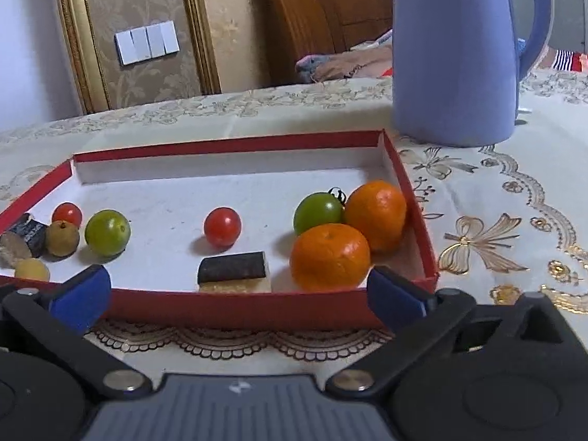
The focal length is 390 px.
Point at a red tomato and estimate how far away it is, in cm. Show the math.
Location: (221, 227)
Edge pixels: (203, 227), (241, 227)
Size in the image = 241 - 203 = 38 px
Physical size ≈ 2.5 cm
Depth = focal length * physical size / size in the image = 390 * 2.5 / 38 = 25.7 cm
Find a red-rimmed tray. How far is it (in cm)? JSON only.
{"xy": [166, 189], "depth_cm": 35.7}
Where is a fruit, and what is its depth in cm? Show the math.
Location: (329, 258)
Edge pixels: (290, 259), (370, 254)
Size in the image = sqrt((370 - 290)^2 + (259 - 254)^2) = 80 px
Physical size ≈ 4.3 cm
Depth = focal length * physical size / size in the image = 390 * 4.3 / 80 = 21.0 cm
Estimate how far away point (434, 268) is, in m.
0.163
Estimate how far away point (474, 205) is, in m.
0.253
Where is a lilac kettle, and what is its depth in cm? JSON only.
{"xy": [460, 64], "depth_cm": 32.4}
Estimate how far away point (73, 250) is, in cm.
28.0
